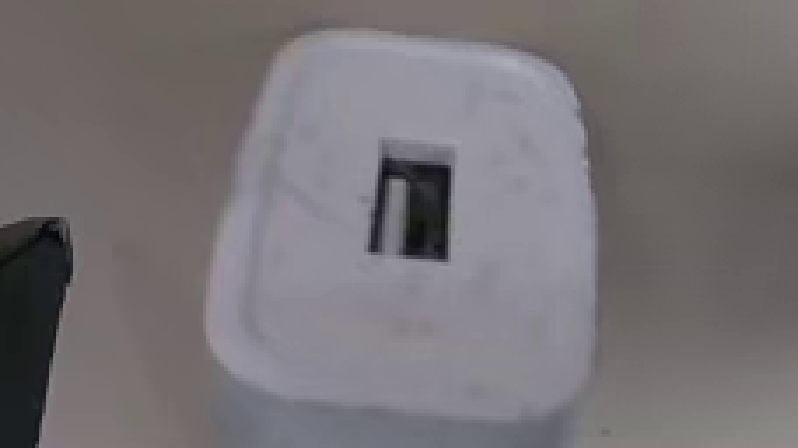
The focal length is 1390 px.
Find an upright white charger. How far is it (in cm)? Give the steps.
Pixel: (404, 369)
Endpoints: (225, 437), (572, 437)
Apparent span = 572 - 225 = 347 px
True span ≈ 2.2 cm
Depth = focal length * true span / apparent span = 1390 * 2.2 / 347 = 8.8 cm
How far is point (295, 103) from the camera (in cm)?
9.3
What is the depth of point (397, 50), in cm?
9.8
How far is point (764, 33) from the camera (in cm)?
10.0
